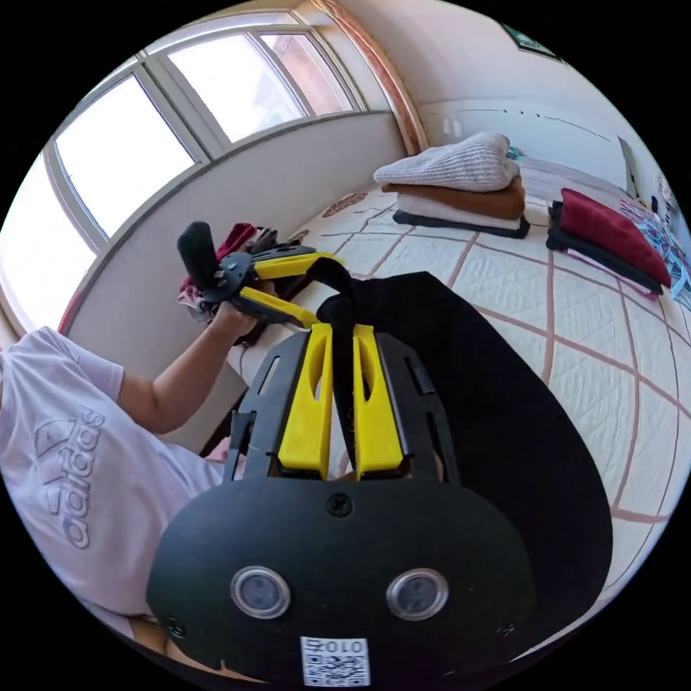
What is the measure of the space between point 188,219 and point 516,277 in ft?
3.548

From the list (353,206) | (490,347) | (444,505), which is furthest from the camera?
(353,206)

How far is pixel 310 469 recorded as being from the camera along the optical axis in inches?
2.30

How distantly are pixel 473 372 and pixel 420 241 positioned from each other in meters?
0.389

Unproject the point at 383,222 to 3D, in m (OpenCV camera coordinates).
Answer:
(0.126, -0.413, 0.612)

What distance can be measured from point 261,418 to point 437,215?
604 millimetres

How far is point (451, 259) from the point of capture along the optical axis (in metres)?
0.388

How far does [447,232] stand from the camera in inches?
17.77

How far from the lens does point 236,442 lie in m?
0.062

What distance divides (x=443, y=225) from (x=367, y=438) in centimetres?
59.4

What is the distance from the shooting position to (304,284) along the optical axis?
1.824ft

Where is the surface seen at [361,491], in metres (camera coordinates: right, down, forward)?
(0.004, 0.039, 0.046)

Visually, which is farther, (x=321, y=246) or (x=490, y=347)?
(x=321, y=246)

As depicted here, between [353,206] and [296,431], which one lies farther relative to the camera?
[353,206]

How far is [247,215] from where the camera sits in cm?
76.2

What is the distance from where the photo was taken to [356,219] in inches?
28.00

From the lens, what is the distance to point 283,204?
84.4cm

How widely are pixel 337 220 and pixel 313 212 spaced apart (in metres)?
0.285

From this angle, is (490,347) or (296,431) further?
(490,347)

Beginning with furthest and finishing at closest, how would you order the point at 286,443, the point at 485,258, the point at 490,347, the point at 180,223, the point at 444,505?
1. the point at 180,223
2. the point at 485,258
3. the point at 490,347
4. the point at 286,443
5. the point at 444,505

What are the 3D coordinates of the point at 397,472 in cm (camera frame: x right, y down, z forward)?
(1.8, 4.2, 5.9)

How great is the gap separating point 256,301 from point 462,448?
0.905 ft

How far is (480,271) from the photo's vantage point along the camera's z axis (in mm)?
336
